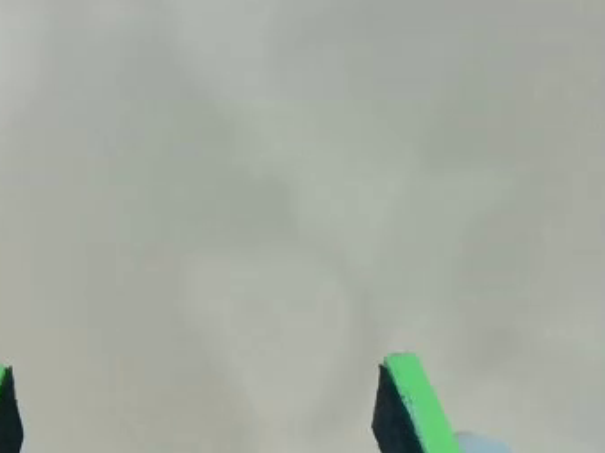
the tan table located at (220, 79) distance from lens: 11.3 in
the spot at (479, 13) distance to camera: 12.2 in
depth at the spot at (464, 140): 12.0 in
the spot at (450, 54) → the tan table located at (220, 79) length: 4.5 in
